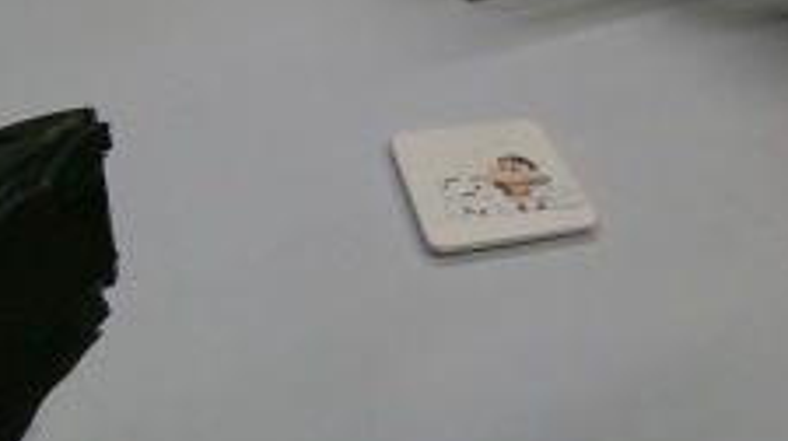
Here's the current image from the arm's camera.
To pick up the small white picture card seen at (495, 190), how wide is it across? Answer in a sentence.
Answer: The small white picture card seen at (495, 190) is approximately 5.6 cm in width.
How far away does the small white picture card seen at (495, 190) sit from the point where this was shot? Answer in a sentence.
Answer: The photo places the small white picture card seen at (495, 190) at a depth of 25.2 cm.
